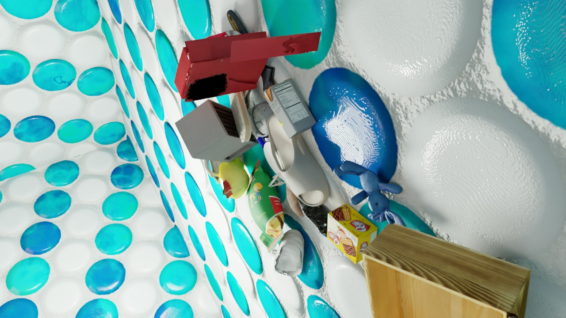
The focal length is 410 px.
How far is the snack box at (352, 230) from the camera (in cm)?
92.9
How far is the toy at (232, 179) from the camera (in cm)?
133.5
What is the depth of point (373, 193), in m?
0.78
